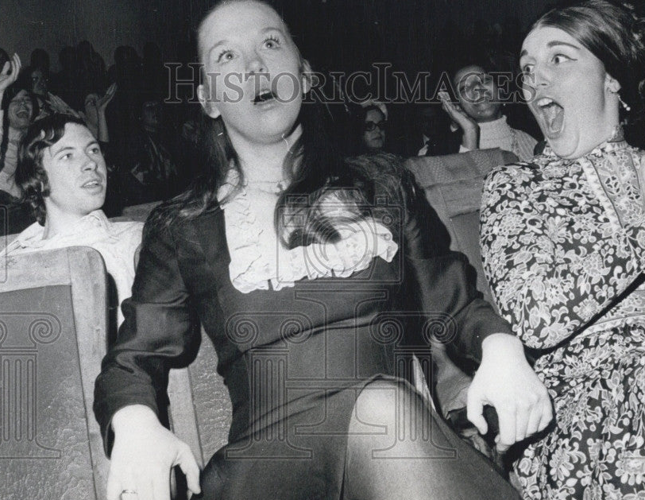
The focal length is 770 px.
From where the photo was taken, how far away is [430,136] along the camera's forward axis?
2562mm

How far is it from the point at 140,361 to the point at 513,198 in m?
1.32

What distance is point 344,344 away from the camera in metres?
2.49

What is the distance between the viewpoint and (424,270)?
2.51 meters

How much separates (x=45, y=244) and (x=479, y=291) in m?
1.44

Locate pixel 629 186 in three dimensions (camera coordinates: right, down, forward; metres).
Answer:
(1.00, -0.21, 2.48)

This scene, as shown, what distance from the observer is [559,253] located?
241 cm

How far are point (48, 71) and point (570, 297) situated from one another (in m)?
1.86

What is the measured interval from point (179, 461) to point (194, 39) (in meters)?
1.37

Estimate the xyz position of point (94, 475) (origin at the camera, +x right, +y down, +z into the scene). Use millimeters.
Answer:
(-737, 731, 2524)

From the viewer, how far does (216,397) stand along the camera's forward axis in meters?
2.51

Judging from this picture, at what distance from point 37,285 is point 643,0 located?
2.24m

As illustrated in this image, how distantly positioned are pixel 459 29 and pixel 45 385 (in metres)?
1.81

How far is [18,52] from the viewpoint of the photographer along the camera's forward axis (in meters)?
2.60

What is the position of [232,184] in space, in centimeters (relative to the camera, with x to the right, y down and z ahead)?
(-30, -22, 256)

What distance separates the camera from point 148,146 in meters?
2.57

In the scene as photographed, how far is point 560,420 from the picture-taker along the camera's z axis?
2403mm

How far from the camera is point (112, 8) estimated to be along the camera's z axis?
2596 millimetres
